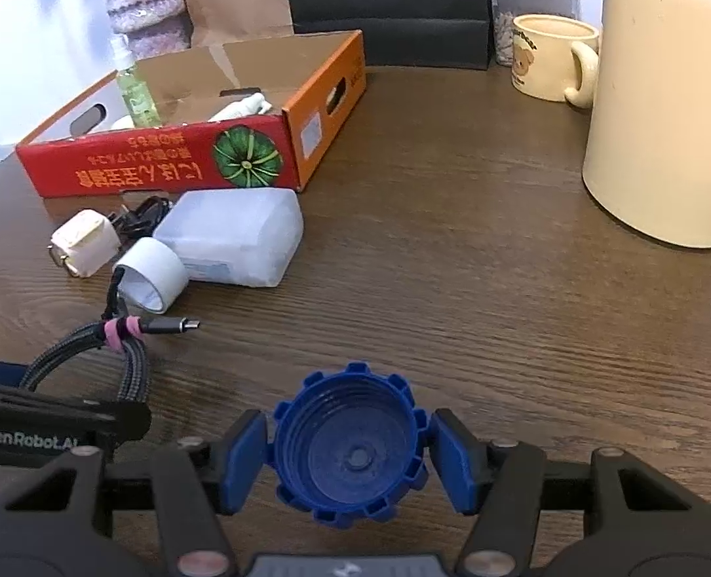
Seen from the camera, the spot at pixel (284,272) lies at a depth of 314 mm.
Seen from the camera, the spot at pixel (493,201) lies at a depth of 343 mm.
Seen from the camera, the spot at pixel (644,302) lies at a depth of 259 mm.
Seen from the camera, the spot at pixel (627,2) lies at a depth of 223 mm.
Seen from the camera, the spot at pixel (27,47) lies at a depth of 858 mm.
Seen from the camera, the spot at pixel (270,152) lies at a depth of 351 mm.
